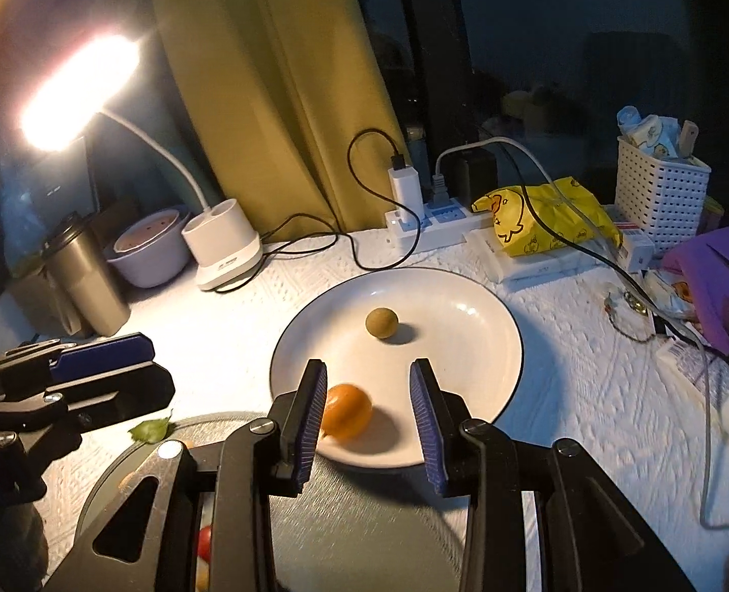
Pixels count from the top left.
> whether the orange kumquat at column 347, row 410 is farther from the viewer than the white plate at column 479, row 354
No.
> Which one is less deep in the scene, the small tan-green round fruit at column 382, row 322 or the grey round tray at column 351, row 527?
The grey round tray.
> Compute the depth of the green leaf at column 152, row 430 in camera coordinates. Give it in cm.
Roughly 21.2cm.
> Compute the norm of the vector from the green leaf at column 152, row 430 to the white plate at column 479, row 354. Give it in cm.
Roughly 28.0cm.
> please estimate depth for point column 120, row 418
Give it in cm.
Roughly 8.1cm.
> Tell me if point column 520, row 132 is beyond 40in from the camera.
No.
